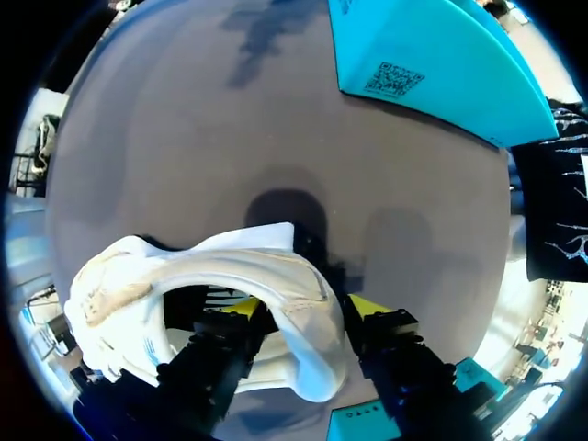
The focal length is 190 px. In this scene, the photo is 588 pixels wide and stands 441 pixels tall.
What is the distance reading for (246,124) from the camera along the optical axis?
150 mm

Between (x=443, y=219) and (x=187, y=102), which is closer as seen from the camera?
(x=187, y=102)

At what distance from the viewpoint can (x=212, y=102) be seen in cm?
14.4

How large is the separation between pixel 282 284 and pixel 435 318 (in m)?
0.230

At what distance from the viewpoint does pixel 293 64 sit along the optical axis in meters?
0.148

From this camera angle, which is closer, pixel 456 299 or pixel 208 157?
pixel 208 157

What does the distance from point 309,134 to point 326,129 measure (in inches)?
0.67

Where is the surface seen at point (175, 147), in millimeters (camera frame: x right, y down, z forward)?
(-127, -75, 143)

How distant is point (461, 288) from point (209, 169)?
0.331m

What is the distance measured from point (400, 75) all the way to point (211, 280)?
0.194 m

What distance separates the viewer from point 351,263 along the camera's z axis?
17.0 centimetres

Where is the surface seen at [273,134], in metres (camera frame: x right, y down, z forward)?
(-0.029, -0.079, 0.153)

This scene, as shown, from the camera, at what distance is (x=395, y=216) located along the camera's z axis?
17.1 centimetres

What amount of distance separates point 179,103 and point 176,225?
129mm

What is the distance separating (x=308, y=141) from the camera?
157 mm

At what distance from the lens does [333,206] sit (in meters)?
0.164

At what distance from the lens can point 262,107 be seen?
0.150 m

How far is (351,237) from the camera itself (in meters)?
0.168

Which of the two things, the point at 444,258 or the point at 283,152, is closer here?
the point at 283,152

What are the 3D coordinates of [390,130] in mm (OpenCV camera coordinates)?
(84, -96, 164)

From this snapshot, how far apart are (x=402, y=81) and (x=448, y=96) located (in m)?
0.055
